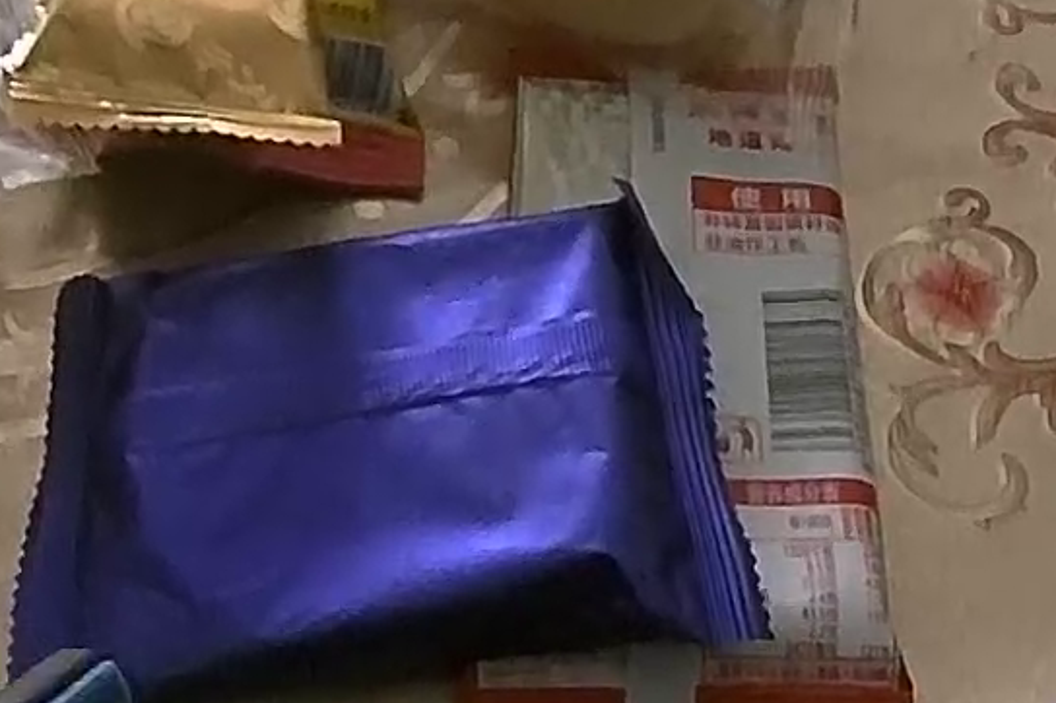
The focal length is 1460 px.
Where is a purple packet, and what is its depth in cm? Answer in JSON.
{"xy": [433, 449], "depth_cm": 19.9}
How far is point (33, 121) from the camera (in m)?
0.202
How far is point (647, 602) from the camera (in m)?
0.186
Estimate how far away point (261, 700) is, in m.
0.192
